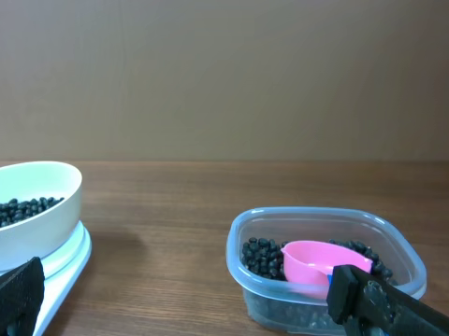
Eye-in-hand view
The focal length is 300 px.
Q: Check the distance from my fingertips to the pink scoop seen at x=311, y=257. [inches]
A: ~9.6 inches
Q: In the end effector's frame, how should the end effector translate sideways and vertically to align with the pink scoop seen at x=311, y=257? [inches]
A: 4.7 inches to the right / 5.3 inches down
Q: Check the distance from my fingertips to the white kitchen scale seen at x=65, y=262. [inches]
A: ~11.3 inches
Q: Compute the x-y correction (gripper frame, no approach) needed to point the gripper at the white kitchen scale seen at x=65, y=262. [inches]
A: 5.6 inches to the left / 6.4 inches down
